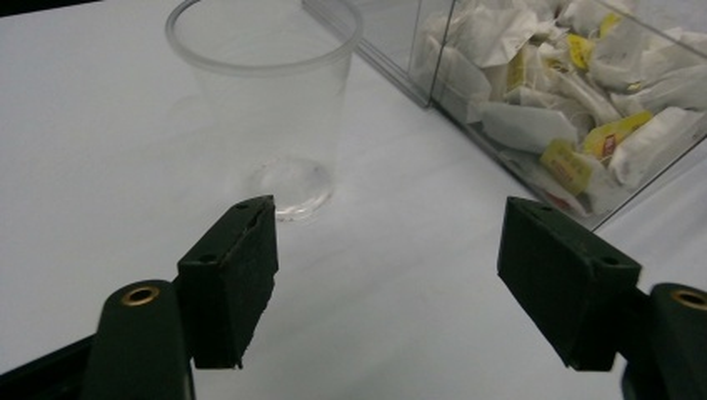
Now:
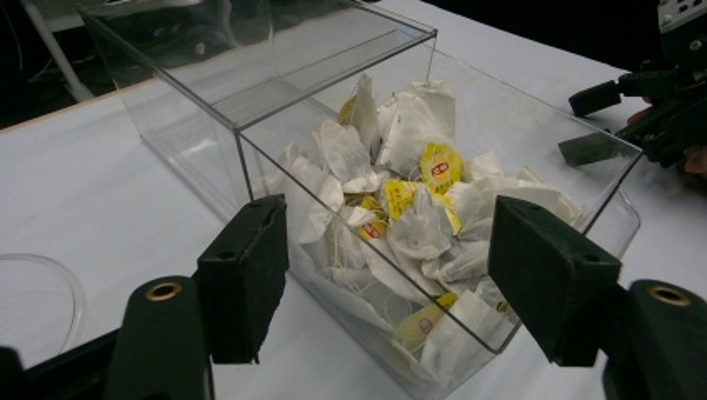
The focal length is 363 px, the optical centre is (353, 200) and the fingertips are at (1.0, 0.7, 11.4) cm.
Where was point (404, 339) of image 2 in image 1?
[588, 152]
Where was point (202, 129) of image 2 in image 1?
out of view
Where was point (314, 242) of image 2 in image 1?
[501, 65]
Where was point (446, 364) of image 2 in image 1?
[638, 166]
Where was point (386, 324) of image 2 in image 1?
[572, 134]
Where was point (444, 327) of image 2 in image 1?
[640, 137]
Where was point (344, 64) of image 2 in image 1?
out of view
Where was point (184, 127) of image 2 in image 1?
out of view
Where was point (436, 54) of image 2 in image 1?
out of view
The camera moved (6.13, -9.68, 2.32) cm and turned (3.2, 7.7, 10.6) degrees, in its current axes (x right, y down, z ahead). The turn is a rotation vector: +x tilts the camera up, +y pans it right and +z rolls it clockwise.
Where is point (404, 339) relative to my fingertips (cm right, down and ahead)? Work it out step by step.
In image 1: (588, 152)
Lens distortion: small
Without the rotation = (588, 152) rotated by (-3.2, -7.7, -10.6) degrees = (513, 140)
Shift in y = 140 − 339 = -199 px
Pixels from centre = 140 − 200 = -60 px
Depth = (focal length × move down − pixels from centre × move ahead) ÷ shift = (363 × (-9.68) − (-60) × 2.32) ÷ (-199) = (-3513.84 − (-139.2)) ÷ (-199) = -3374.64 ÷ (-199) = 17.0 cm
Right of the camera = (x − centre x) × depth ÷ focal length = (404 − 353) × 17.0 ÷ 363 = 2.4 cm
Down from the camera = (y − centre y) × depth ÷ focal length = (339 − 200) × 17.0 ÷ 363 = 6.5 cm
From the fingertips = (right, down, depth) − fingertips = (2.4, 6.5, 17.0) − (1.0, 0.7, 11.4) = (1.4, 5.8, 5.6) cm
Would the fingertips close on that exact spot? no
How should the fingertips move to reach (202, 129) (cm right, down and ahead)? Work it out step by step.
In image 1: out of view, so can't triangulate
Depth by eye ≈ 18.7 cm
Right of the camera = (x − centre x) × depth ÷ focal length = (202 − 353) × 18.7 ÷ 363 = -7.8 cm
Down from the camera = (y − centre y) × depth ÷ focal length = (129 − 200) × 18.7 ÷ 363 = -3.7 cm
From the fingertips = (right, down, depth) − fingertips = (-7.8, -3.7, 18.7) − (1.0, 0.7, 11.4) = (-8.8, -4.4, 7.3) cm
Would the fingertips close on that exact spot? no
